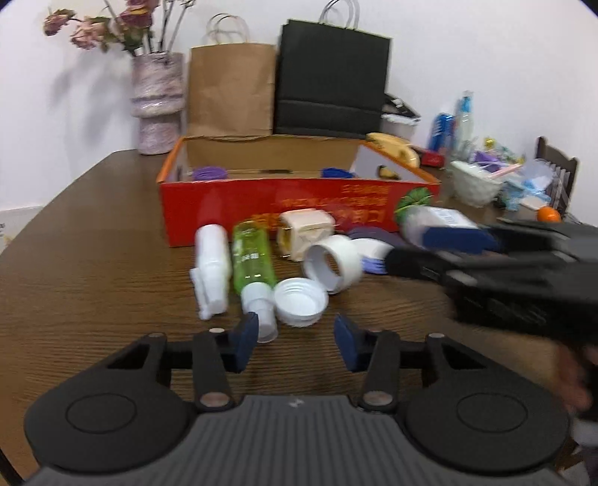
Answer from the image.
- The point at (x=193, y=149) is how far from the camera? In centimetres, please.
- 41.1 centimetres
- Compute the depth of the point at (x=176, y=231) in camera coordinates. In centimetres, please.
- 25.2 centimetres
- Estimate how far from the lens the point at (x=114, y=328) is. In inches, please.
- 6.8 inches
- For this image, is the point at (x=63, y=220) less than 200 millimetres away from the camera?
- no
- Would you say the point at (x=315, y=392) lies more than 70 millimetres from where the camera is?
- yes
